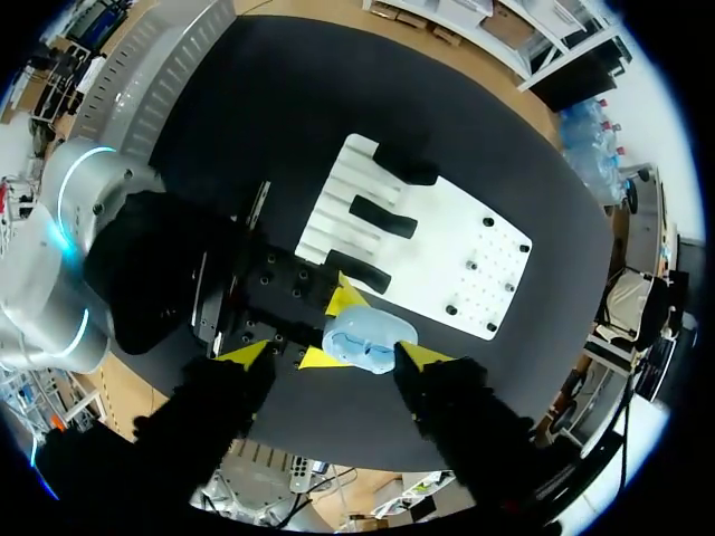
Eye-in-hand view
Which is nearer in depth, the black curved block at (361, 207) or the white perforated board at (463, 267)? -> black curved block
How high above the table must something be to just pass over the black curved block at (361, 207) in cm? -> 4.4
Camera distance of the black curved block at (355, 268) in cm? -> 23.5
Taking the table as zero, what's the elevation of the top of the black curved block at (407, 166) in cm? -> 4.3
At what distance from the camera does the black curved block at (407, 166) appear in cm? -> 22.3
